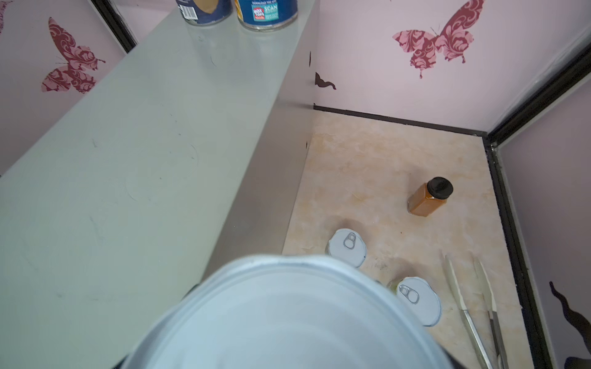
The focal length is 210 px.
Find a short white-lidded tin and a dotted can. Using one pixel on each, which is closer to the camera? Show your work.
Short white-lidded tin: pixel (345, 247), depth ≈ 41.5 cm
Dotted can: pixel (200, 12), depth ≈ 27.3 cm
Comparison: 27.3 < 41.5
Closer: dotted can
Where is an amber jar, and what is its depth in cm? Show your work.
Location: (432, 195)
Edges: (408, 211), (450, 182)
Apparent span = √((450 - 408)² + (211 - 182)²) = 51 px
Real span ≈ 10.6 cm
Distance from the camera = focal length · real span / apparent span = 210 · 10.6 / 51 = 43.6 cm
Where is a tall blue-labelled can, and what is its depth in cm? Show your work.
Location: (261, 14)
Edges: (237, 15), (296, 15)
Apparent span = 296 - 237 = 59 px
Real span ≈ 7.6 cm
Distance from the camera = focal length · real span / apparent span = 210 · 7.6 / 59 = 27.1 cm
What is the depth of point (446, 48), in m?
0.508
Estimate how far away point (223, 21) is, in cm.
29.0
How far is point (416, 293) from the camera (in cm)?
36.9
